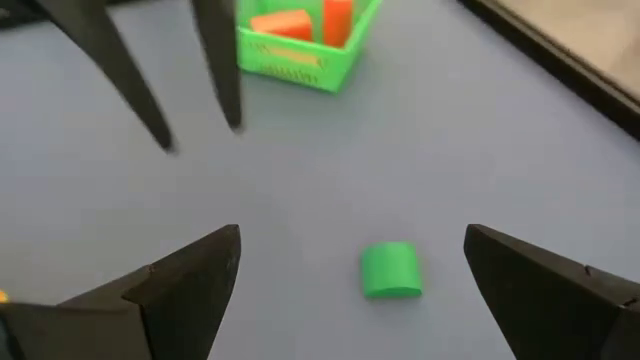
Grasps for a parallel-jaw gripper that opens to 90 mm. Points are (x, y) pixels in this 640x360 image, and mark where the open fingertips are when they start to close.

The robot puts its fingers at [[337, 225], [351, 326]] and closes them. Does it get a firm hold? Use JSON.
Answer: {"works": false, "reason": "misses"}

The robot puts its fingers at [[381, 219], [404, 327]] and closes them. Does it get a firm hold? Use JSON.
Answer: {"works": true}

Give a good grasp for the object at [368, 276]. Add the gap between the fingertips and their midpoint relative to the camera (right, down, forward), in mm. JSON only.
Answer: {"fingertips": [[390, 319], [391, 227]], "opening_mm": 61, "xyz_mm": [45, 58, 211]}

